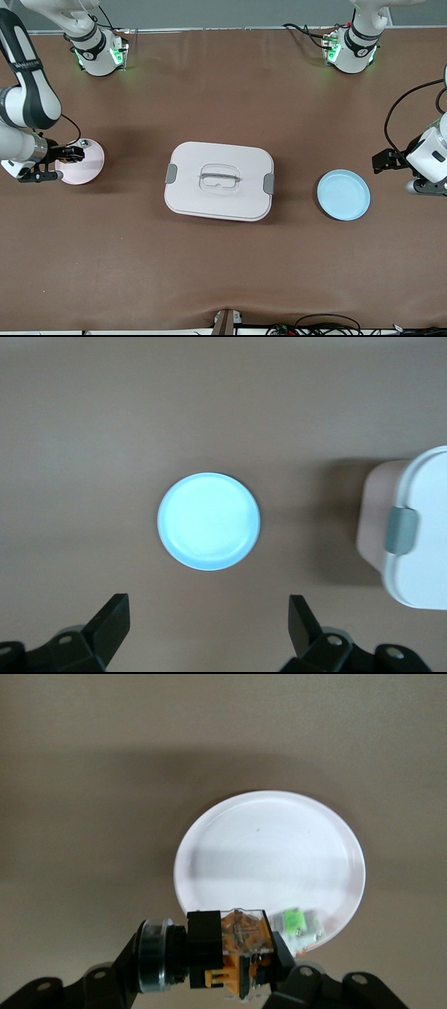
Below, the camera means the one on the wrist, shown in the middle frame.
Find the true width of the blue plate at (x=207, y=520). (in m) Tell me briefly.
From the image, the width of the blue plate at (x=207, y=520) is estimated at 0.190 m.
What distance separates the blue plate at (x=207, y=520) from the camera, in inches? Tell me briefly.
The distance from the camera to the blue plate at (x=207, y=520) is 20.1 in.
